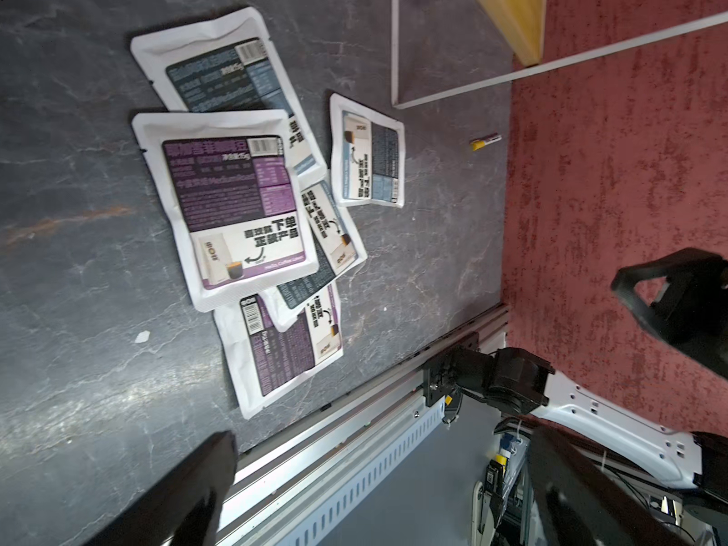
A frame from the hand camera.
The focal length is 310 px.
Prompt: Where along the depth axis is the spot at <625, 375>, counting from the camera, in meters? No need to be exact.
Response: Roughly 0.63 meters

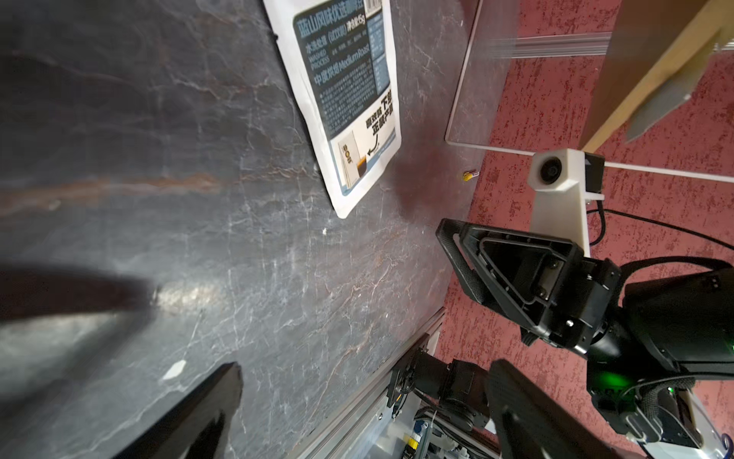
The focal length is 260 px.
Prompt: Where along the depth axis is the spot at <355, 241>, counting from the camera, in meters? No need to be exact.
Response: Roughly 0.22 meters

